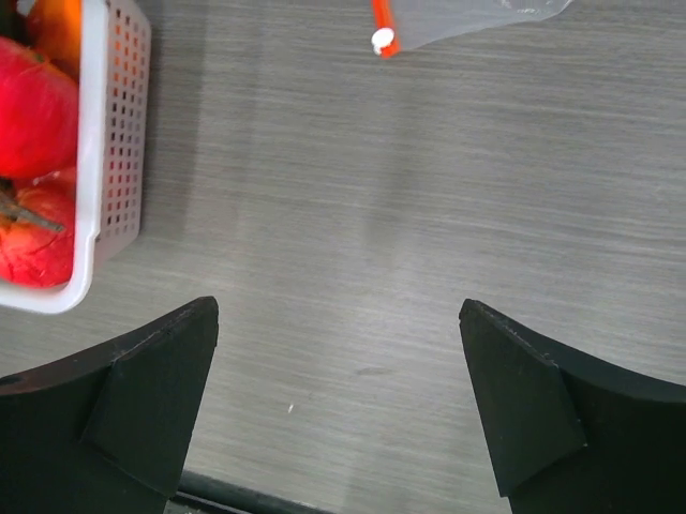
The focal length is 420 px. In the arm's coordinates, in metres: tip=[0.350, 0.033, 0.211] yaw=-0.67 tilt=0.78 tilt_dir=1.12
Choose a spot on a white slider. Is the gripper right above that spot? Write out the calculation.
White slider: pixel (381, 35)
Going straight down, the gripper lands at: (391, 250)
Offset right in the image ≈ -0.007 m
Offset up in the image ≈ 0.155 m
Image right, in the arm's axes = (cos(yaw), sin(yaw)) = (cos(-0.67), sin(-0.67)) = (0.784, -0.621)
Image up, in the arm's axes = (-sin(yaw), cos(yaw)) = (0.621, 0.784)
Move = offset right × image right + offset up × image up = -0.007 × (0.784, -0.621) + 0.155 × (0.621, 0.784) = (0.091, 0.126) m
Goal = tip + move = (0.350, 0.033) + (0.091, 0.126) = (0.441, 0.159) m
Length of the move = √(0.091² + 0.126²) = 0.155 m
Lined up (within 0.02 m)? 0.155 ≥ 0.02, so no
